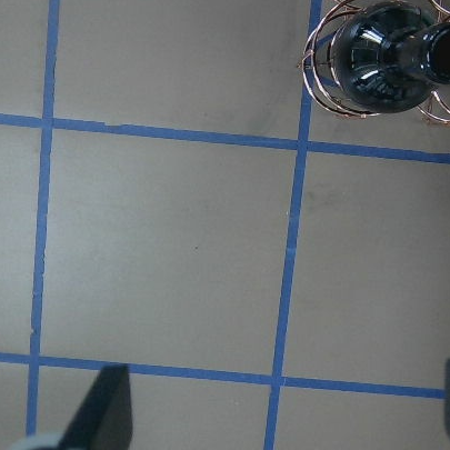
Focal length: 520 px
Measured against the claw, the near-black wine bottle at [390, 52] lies right.
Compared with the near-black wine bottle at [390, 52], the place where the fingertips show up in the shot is lower.
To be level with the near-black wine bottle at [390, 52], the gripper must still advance 5.8in.
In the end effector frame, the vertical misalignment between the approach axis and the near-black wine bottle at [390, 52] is 4.6in up.
